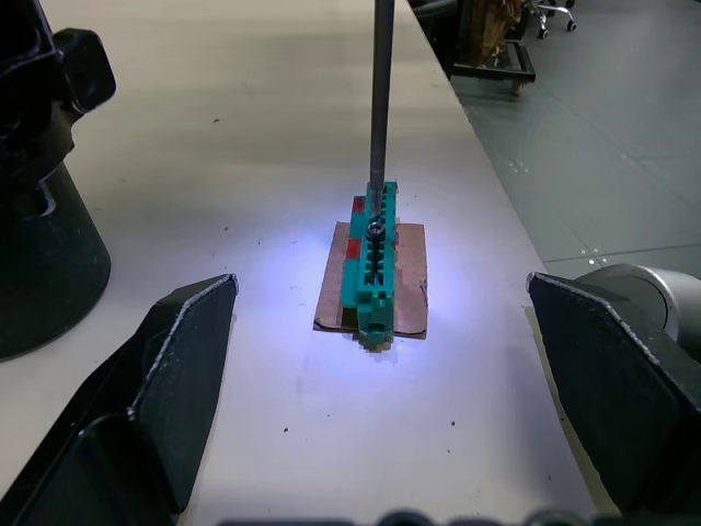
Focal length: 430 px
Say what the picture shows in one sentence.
The picture shows a robot gripper's view of a teal green part on a brown pad on a white table, with a dark rod rising from it.

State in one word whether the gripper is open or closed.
Open

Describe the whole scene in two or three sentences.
A teal green plastic part with red pieces sits on a brown pad on a long white table, with a thin dark rod standing on top of it. Two black gripper fingers reach in from the lower left and right, and a dark cylindrical object stands at the left. A grey floor and part of a wheeled base are visible in the background at the upper right.

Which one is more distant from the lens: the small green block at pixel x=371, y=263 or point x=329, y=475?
The small green block at pixel x=371, y=263

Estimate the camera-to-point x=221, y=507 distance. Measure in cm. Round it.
8 centimeters

